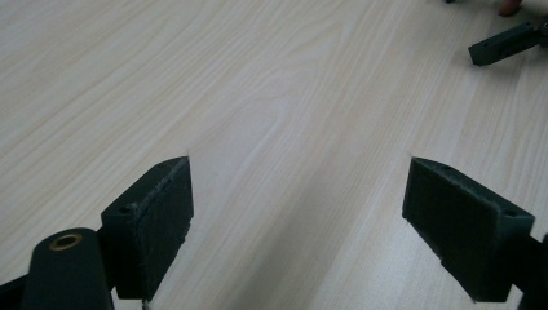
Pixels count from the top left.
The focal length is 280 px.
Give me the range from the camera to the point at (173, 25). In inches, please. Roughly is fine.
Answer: Close to 10in.
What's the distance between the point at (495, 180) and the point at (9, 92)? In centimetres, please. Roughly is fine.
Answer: Approximately 37cm.
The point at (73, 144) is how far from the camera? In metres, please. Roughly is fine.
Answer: It's 0.20m away.
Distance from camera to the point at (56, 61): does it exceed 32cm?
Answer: no
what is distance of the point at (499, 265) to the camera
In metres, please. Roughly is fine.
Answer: Roughly 0.06m.
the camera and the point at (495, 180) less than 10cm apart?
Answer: no
